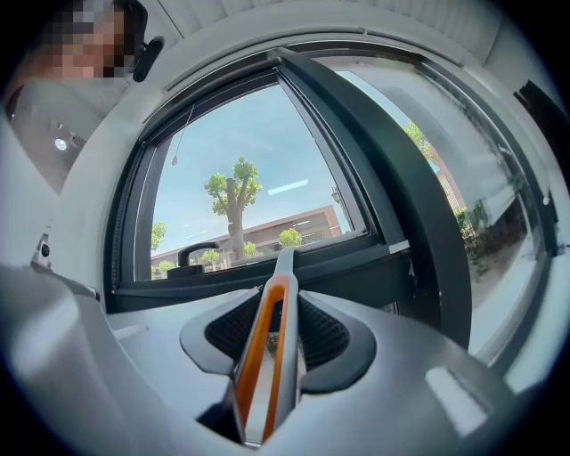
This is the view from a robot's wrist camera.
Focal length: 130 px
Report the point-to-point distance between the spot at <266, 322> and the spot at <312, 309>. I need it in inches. 1.4
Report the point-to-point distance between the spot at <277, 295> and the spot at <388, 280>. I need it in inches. 6.5
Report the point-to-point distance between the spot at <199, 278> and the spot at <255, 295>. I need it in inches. 7.9
